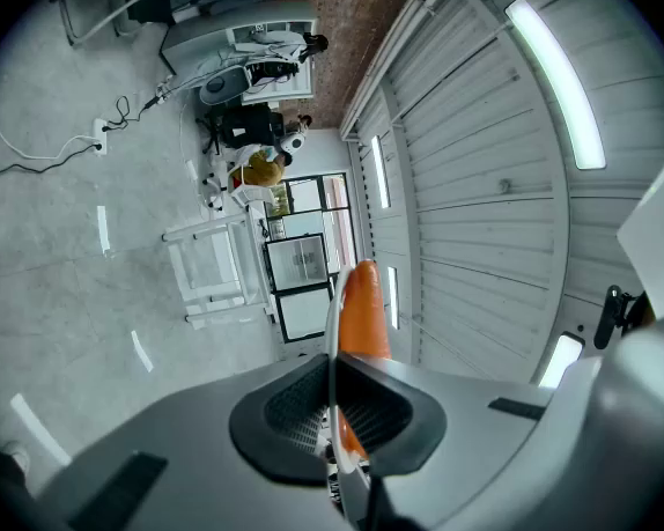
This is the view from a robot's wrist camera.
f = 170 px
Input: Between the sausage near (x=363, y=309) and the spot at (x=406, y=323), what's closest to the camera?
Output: the sausage near (x=363, y=309)
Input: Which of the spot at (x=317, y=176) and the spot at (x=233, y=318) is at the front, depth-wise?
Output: the spot at (x=233, y=318)
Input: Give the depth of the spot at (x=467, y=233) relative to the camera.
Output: 1.70 m
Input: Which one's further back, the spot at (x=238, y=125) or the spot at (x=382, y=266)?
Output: the spot at (x=382, y=266)
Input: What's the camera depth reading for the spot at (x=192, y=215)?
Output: 1.53 m
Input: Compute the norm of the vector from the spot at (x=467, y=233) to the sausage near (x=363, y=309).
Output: 2.23 m
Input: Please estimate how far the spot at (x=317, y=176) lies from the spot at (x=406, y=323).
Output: 3.87 m
